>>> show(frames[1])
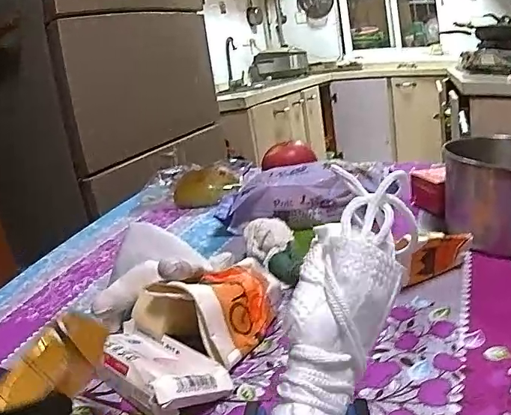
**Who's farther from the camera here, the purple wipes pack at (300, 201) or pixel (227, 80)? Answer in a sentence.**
Given the purple wipes pack at (300, 201) and pixel (227, 80), the farther one from the lens is pixel (227, 80).

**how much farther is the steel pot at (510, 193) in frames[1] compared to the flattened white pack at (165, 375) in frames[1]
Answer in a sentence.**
Behind the flattened white pack at (165, 375) in frames[1], at a greater camera distance, sits the steel pot at (510, 193) in frames[1], by 10.3 cm.

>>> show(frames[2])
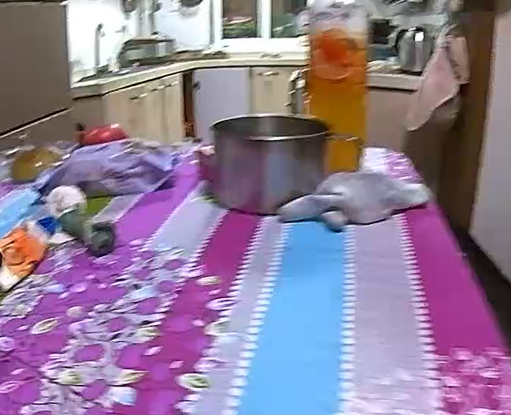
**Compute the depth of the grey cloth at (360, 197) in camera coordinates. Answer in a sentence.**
The range from the camera to the grey cloth at (360, 197) is 46.7 cm.

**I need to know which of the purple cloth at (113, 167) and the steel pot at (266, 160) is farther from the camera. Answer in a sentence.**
Between the purple cloth at (113, 167) and the steel pot at (266, 160), the one lying at greater depth is the purple cloth.

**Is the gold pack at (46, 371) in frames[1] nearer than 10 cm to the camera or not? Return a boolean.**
False

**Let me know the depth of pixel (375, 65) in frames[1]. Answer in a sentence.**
The camera is separated from pixel (375, 65) in frames[1] by 319.0 cm.

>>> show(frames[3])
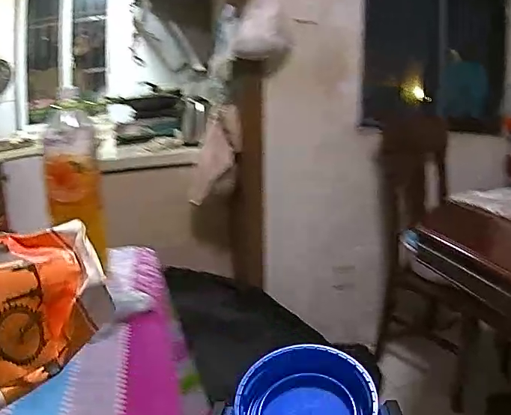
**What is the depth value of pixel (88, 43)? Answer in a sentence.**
From where the picture was taken, pixel (88, 43) is about 343.8 cm away.

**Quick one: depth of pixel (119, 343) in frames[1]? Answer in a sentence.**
Along the camera's viewing axis, pixel (119, 343) in frames[1] is 30.9 cm out.

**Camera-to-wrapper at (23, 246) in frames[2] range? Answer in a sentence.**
The wrapper at (23, 246) in frames[2] appears at a camera distance of 41.3 cm.

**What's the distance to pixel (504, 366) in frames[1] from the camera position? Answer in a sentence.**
The z-distance from the camera to pixel (504, 366) in frames[1] is 24.6 cm.

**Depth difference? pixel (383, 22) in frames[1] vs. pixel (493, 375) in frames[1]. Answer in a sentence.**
Compared with pixel (493, 375) in frames[1], pixel (383, 22) in frames[1] is farther from the lens by 309.9 cm.

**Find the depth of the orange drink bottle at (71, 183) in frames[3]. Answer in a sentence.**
The orange drink bottle at (71, 183) in frames[3] sits 64.2 cm from the camera.

